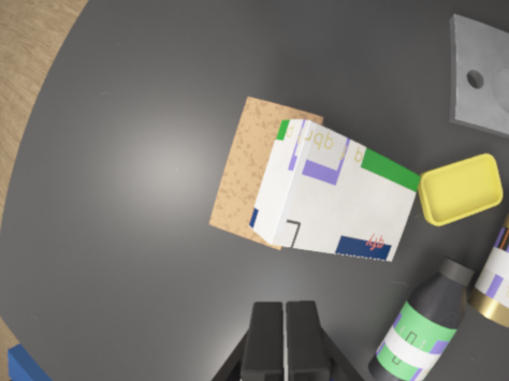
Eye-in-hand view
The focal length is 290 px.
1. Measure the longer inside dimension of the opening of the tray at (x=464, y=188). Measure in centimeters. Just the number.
7
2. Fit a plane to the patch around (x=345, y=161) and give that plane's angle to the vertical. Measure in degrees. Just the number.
52
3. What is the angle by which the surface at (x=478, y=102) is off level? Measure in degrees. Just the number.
0
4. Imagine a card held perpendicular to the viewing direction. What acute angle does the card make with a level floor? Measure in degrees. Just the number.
14
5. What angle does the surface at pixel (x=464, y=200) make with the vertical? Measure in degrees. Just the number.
90
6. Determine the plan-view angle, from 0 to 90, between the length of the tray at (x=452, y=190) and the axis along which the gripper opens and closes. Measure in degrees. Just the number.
16
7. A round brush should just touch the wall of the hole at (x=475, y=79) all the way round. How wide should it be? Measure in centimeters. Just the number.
2
